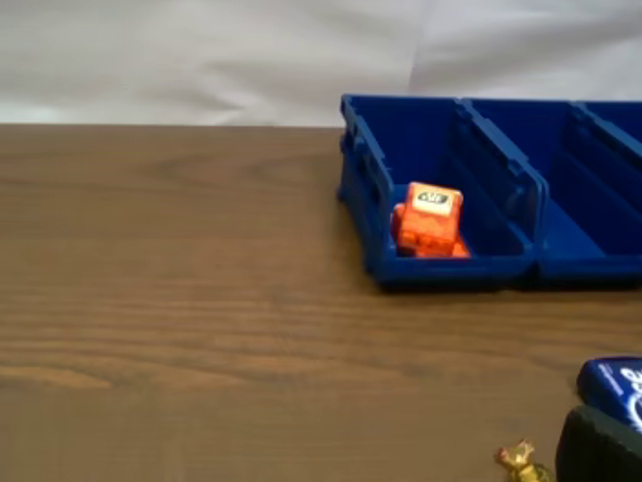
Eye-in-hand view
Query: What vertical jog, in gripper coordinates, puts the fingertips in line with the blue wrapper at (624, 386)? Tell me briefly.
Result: The gripper should go 13.5 centimetres down.
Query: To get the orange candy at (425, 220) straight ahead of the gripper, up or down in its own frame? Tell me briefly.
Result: Move down.
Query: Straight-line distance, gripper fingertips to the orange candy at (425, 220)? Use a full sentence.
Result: The orange candy at (425, 220) sits 31.5 centimetres from the gripper's fingertips.
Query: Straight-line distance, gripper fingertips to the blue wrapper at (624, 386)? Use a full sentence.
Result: The blue wrapper at (624, 386) sits 28.1 centimetres from the gripper's fingertips.
